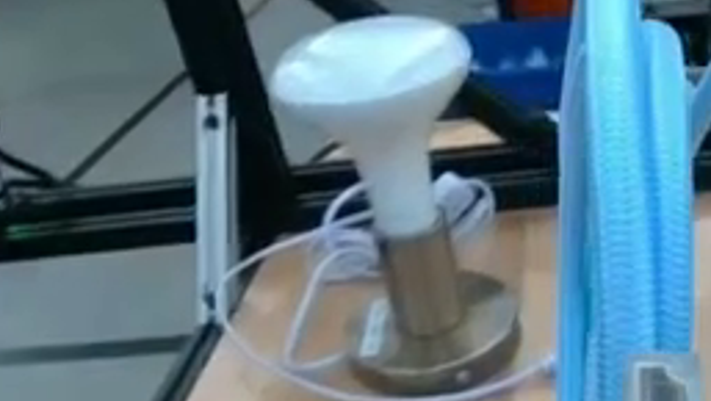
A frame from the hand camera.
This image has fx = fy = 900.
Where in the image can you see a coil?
column 676, row 164
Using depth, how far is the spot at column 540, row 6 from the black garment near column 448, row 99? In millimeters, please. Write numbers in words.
Not found
